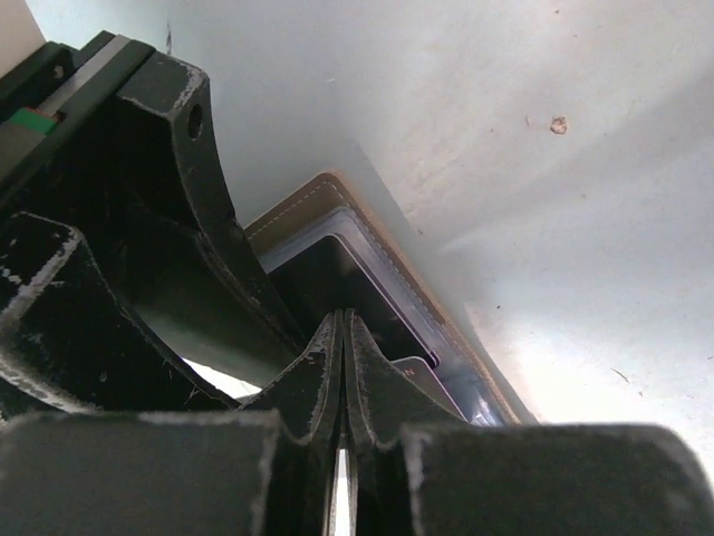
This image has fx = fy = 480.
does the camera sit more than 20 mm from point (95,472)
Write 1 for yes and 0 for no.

1

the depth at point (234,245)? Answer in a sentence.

From where the picture was taken, point (234,245) is about 129 mm away.

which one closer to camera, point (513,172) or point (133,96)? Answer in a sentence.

Of point (513,172) and point (133,96), the camera is closer to point (133,96).

